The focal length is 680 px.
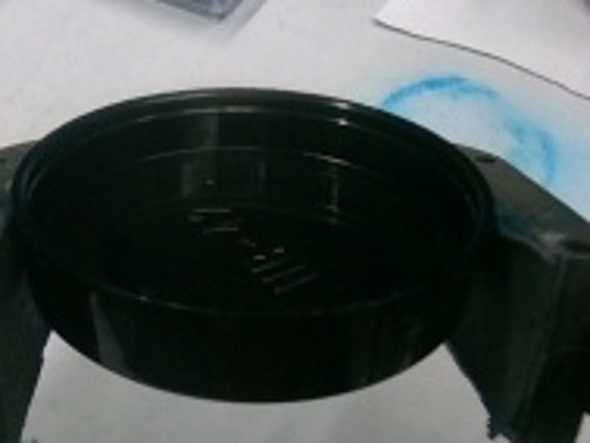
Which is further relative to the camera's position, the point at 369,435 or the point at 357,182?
the point at 369,435

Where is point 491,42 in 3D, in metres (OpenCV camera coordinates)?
(0.055, -0.051, 0.203)

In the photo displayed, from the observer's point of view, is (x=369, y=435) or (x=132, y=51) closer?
(x=369, y=435)

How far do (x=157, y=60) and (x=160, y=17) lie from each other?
2.0 centimetres

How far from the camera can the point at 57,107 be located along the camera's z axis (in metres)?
0.20

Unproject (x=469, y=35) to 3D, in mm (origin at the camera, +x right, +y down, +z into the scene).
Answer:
(50, -54, 206)

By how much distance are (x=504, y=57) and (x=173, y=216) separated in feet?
0.47

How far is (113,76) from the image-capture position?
20.6cm

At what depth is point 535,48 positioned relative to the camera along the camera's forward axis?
0.20 meters

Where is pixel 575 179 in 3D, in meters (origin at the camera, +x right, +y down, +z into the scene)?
(0.068, -0.010, 0.176)

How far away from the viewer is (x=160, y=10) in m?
0.22

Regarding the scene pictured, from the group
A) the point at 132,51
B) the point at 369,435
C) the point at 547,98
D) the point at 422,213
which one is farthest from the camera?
the point at 132,51

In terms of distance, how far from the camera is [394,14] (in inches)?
8.38

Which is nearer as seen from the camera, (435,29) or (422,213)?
(422,213)

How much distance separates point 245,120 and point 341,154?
0.52 inches

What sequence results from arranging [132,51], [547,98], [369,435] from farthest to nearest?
[132,51], [547,98], [369,435]

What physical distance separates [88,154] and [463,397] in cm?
9.9

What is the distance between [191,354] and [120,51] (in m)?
0.17

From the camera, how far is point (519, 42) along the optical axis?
20.3cm

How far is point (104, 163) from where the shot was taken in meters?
0.08

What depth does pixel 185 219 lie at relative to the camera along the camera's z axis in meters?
0.09

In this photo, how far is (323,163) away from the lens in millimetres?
89
